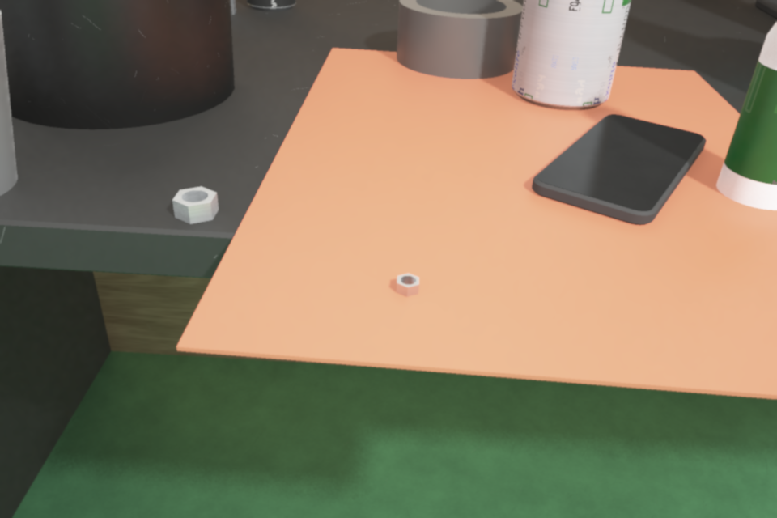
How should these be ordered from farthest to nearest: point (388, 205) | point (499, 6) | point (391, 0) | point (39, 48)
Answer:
1. point (391, 0)
2. point (499, 6)
3. point (39, 48)
4. point (388, 205)

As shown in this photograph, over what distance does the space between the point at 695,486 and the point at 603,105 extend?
0.810 meters

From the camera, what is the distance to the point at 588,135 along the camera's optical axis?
1.421 ft

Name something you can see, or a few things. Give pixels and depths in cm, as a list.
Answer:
- nut (195, 205): 33.2 cm

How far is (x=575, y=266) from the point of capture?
315 mm

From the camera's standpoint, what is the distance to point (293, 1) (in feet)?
2.404

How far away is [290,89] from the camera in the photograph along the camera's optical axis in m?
0.514

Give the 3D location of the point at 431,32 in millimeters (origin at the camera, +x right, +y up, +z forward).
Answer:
(34, 180, 535)

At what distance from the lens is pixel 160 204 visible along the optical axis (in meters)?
0.352

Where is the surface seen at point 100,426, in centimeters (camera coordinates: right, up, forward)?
(-48.1, -27.9, 112.6)

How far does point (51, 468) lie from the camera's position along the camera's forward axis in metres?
1.049

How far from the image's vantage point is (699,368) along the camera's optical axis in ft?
0.844

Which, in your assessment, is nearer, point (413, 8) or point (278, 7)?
point (413, 8)

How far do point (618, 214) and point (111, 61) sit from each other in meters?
0.311

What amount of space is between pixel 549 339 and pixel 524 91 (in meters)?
0.284

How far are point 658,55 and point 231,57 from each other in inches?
15.96

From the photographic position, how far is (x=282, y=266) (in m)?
0.304

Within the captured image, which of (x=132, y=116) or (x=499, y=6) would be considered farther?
(x=499, y=6)
